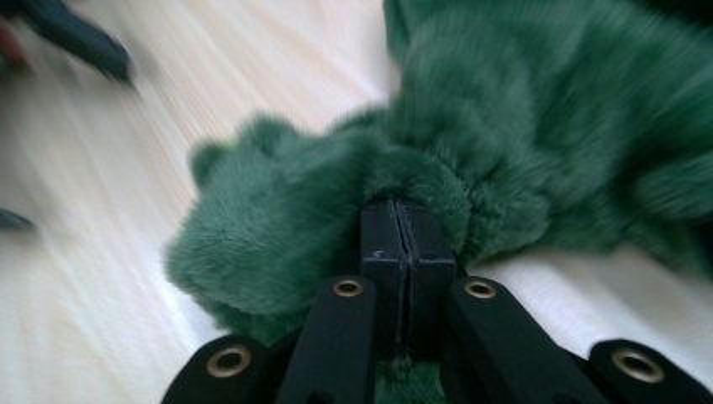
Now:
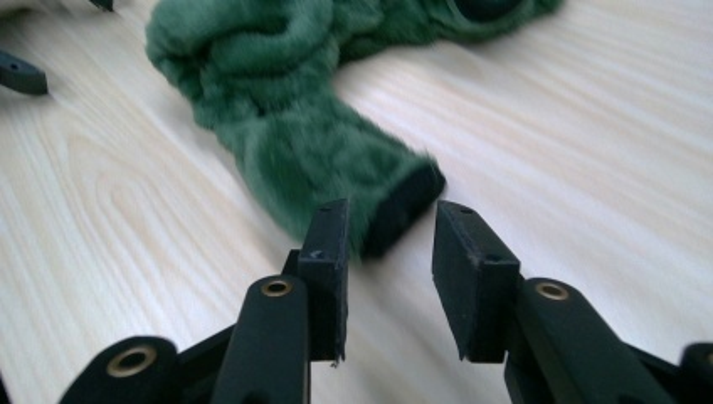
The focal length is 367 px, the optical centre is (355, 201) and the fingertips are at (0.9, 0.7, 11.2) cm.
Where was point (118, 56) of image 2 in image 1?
[132, 172]
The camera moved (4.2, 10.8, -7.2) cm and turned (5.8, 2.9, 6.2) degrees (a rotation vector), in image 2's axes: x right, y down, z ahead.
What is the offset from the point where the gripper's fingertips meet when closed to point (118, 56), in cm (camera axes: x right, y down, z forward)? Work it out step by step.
Match in image 1: (132, 172)
Lens distortion: small
Without the rotation = (132, 172) rotated by (-5.8, -2.9, -6.2) degrees = (106, 235)
Shift in y = 235 − 56 = 179 px
Pixels from centre = 235 − 201 = 34 px
Depth = (focal length × move down − pixels from centre × move ahead) ÷ shift = (367 × 10.8 − 34 × (-7.2)) ÷ 179 = (3963.6 − (-244.8)) ÷ 179 = 4208.4 ÷ 179 = 23.5 cm
Right of the camera ≈ -15.4 cm
Down from the camera ≈ -9.4 cm
From the fingertips = (right, down, depth) − fingertips = (-15.4, -9.4, 23.5) − (0.9, 0.7, 11.2) = (-16.3, -10.1, 12.3) cm
Between the fingers? no
